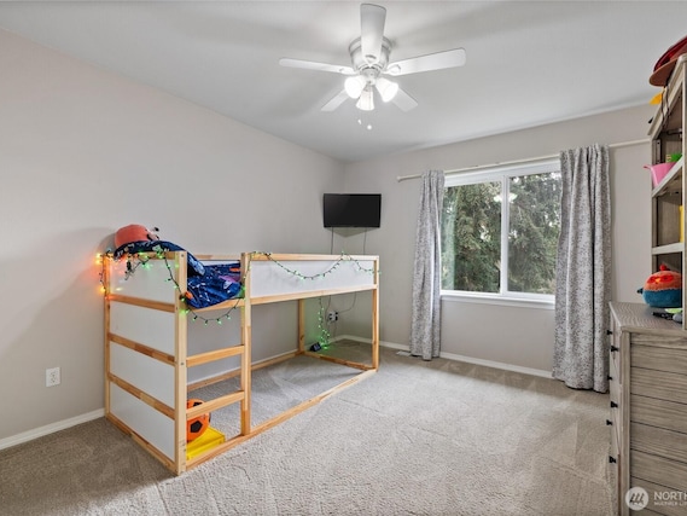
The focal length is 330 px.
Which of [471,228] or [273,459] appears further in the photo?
[471,228]

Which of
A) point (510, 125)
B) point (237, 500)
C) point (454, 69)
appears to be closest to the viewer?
point (237, 500)

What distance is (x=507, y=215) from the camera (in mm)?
3335

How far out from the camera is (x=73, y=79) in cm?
216

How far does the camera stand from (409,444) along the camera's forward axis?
1.96 m

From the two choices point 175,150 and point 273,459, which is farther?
point 175,150

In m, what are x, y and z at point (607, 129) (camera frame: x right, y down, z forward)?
(2.26, -1.09, 2.74)

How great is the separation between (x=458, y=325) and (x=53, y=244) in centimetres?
349

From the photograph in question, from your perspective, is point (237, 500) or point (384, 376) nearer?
point (237, 500)

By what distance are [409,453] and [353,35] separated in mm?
2405

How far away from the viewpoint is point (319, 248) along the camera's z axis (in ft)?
13.5

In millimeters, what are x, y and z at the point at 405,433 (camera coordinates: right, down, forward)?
(397, 1121, 2077)

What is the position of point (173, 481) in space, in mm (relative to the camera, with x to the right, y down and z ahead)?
(-844, 1111, 1640)

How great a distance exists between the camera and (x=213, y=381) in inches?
113

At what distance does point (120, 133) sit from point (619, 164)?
394 centimetres

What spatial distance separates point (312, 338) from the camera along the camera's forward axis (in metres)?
4.01

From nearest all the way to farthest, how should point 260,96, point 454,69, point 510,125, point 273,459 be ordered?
point 273,459 → point 454,69 → point 260,96 → point 510,125

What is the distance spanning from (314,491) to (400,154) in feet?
11.3

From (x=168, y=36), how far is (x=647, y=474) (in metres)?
2.98

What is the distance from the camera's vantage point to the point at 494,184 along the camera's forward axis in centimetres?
343

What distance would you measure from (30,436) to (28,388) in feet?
0.95

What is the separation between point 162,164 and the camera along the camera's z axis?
260 cm

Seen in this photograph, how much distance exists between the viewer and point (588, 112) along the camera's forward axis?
278cm
